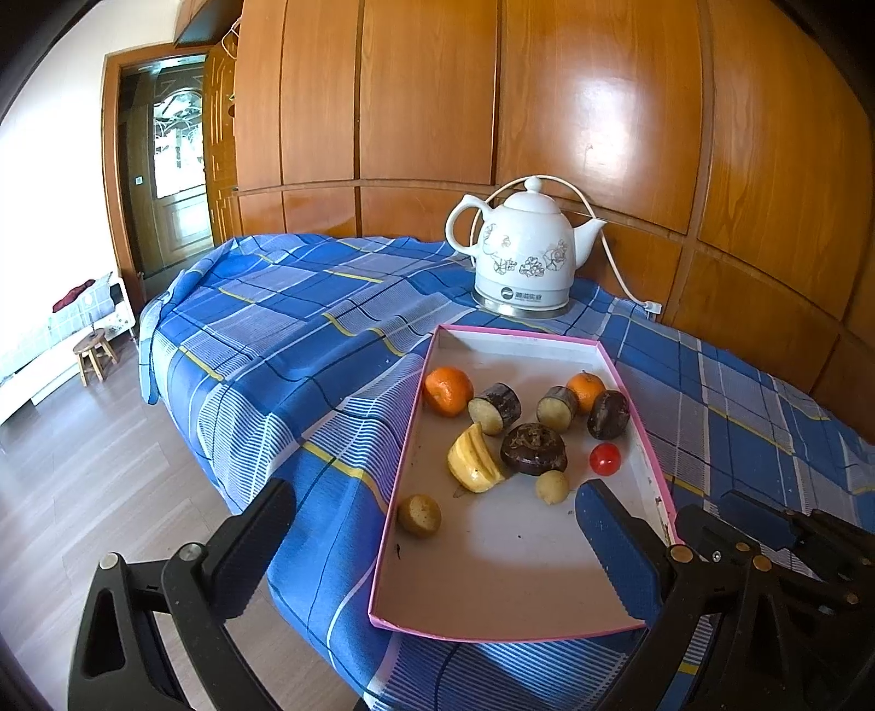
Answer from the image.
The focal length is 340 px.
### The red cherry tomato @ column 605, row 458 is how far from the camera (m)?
Roughly 0.224 m.

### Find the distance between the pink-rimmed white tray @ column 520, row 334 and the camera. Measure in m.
Roughly 0.358 m.

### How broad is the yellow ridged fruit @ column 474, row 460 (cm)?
Roughly 3.1 cm.

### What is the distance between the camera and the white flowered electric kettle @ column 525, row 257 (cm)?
Roughly 40.9 cm.

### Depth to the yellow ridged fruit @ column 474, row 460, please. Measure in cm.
Roughly 21.8 cm.

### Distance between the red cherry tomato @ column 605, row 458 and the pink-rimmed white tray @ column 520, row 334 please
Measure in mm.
Roughly 176 mm.

